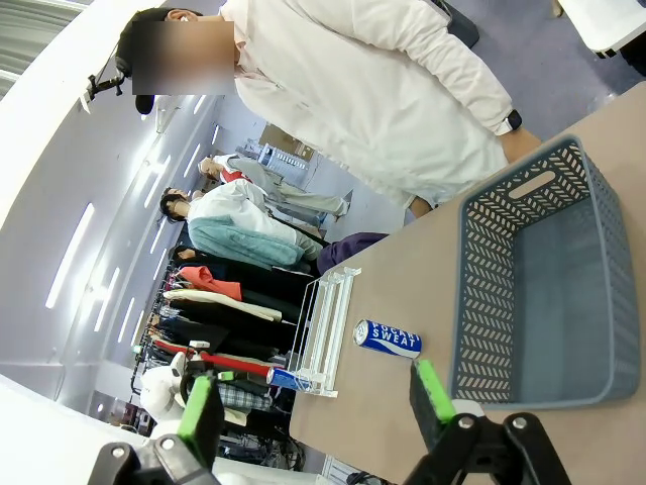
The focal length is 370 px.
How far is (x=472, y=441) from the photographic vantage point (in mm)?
84

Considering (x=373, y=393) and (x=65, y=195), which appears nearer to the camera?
(x=373, y=393)

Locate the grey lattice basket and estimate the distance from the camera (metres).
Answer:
[483,304], 0.476 metres

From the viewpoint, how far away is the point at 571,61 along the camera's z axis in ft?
4.432

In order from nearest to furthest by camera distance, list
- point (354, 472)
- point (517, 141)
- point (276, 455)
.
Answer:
point (517, 141), point (354, 472), point (276, 455)

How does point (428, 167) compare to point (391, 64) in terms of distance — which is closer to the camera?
point (391, 64)

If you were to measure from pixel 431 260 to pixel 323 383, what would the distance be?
1.611 ft

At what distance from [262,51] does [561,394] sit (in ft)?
2.465

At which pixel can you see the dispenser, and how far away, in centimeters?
[329, 322], 112.9 centimeters

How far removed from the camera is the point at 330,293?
119.1 cm

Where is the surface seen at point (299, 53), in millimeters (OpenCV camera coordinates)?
(-46, -367, 615)

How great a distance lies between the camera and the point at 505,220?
0.528 metres

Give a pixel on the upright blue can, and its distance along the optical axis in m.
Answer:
(387, 336), 0.657 m

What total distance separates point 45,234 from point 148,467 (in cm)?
340.3

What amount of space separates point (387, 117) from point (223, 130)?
5520 mm

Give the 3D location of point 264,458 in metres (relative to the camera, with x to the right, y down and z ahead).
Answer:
(-0.562, 1.993, 3.079)

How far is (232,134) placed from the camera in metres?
5.644

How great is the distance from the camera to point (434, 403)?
0.343 ft

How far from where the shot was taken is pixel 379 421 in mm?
708

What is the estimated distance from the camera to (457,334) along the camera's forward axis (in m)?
0.434
